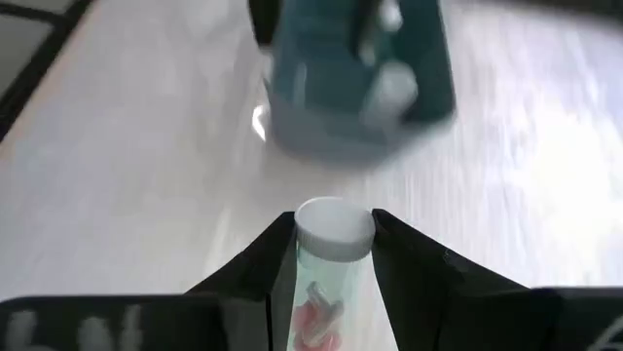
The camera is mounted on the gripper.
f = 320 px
### Tell me how far into the scene the point at (596, 265) sits, measured from the camera.
About 0.281m.

### Give me the depth of the dark teal tray @ (360, 83).
0.331m or so.

### The point at (387, 283) to the point at (348, 180), how far?
It comes to 0.188m.

### What's the range from the camera to the medicine bottle @ (329, 292)?
It's 0.102m away.

### Please tell me the depth of the cap @ (336, 228) as seen from the camera.
Around 0.093m.

